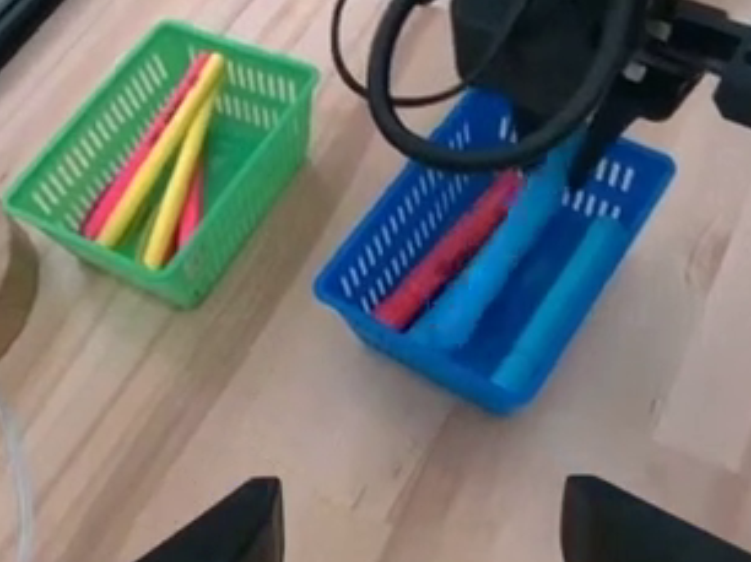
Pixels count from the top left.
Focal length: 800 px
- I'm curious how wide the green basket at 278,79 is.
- 4.7 in
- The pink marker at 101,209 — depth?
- 17.9 in
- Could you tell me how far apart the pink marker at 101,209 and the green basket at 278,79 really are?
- 4.9 in
